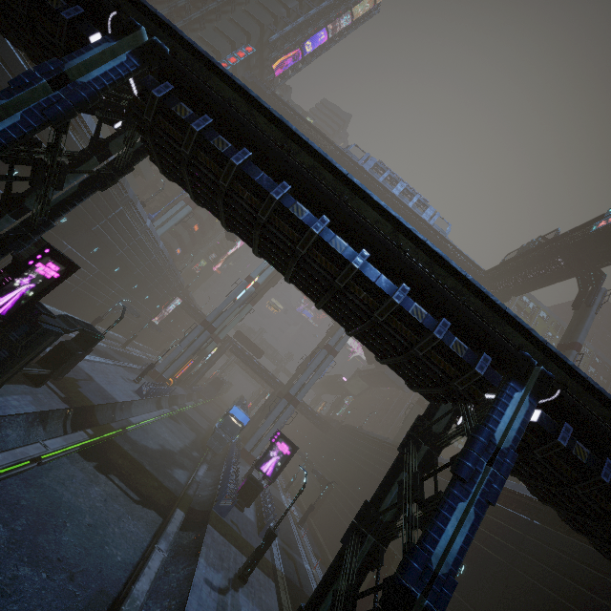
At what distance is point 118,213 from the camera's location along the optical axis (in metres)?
30.9

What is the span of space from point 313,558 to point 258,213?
99.9 feet

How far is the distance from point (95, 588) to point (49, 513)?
3.29 m

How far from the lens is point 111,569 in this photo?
445 inches

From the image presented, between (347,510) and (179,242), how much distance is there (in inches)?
2282

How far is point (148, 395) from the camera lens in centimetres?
2984

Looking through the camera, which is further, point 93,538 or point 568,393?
point 93,538

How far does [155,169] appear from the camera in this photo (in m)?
60.3

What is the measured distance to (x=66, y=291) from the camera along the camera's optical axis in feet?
108

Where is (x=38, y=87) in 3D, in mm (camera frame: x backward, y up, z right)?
(-7336, 5238, -6407)

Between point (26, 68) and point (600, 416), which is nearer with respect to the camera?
point (600, 416)

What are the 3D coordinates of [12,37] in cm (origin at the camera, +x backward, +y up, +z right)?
(-1008, 883, -965)

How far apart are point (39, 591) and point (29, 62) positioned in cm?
2527

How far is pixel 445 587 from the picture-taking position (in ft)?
20.3

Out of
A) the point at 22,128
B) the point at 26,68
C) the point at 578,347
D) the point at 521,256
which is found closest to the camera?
the point at 22,128

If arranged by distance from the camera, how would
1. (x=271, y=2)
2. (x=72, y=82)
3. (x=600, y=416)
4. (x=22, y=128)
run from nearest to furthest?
(x=22, y=128)
(x=72, y=82)
(x=600, y=416)
(x=271, y=2)

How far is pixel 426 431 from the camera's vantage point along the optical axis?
9.35 m

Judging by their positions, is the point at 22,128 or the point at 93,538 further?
the point at 93,538

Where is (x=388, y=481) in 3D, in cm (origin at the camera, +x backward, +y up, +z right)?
(-902, -520, 244)

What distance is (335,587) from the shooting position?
806 centimetres

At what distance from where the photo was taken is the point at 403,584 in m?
6.05

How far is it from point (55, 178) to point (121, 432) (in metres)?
19.1

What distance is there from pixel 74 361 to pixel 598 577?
29.3 m
